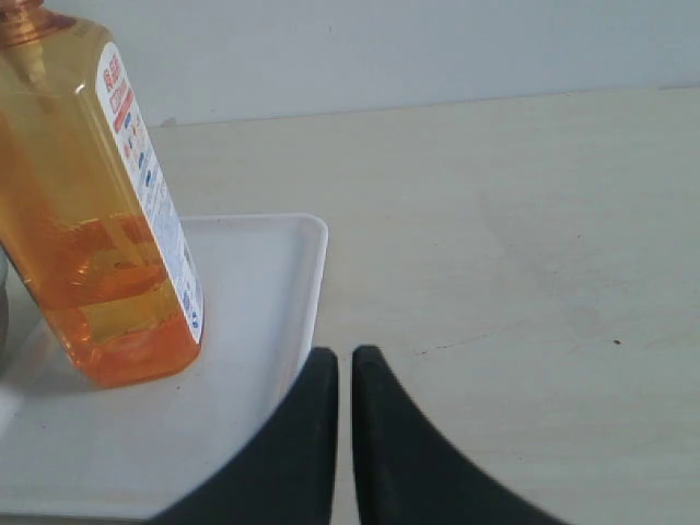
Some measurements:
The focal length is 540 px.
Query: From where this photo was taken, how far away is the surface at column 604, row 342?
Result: Around 13.7 inches
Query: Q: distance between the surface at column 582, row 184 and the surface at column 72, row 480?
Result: Around 18.1 inches
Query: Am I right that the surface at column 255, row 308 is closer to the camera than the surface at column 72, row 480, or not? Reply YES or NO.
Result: NO
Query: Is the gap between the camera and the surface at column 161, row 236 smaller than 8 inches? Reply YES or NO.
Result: NO
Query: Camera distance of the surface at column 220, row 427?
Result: Around 12.6 inches
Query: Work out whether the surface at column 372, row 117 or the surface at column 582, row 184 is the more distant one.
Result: The surface at column 372, row 117
